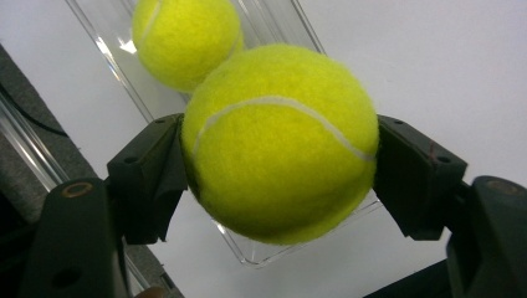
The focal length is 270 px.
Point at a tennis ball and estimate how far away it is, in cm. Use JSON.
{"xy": [280, 130], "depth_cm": 7.7}
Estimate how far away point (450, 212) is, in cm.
7.8
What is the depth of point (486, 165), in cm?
22.1
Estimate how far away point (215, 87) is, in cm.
8.9
